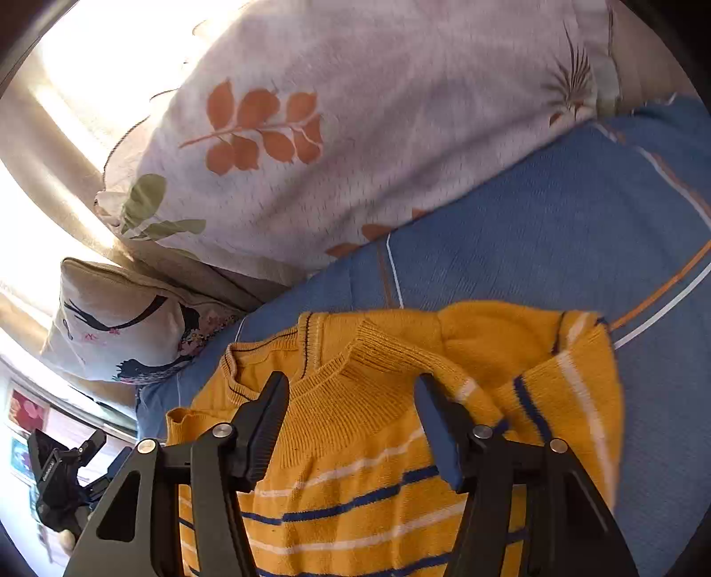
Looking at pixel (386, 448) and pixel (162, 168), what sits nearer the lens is pixel (386, 448).
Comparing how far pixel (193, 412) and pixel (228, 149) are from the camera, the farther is pixel (193, 412).
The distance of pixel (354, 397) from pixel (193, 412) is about 20.5 centimeters.
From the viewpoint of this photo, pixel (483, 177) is 17.5 centimeters away.
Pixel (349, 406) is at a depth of 13.7 centimeters.
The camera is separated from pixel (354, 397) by 13.6 centimeters.
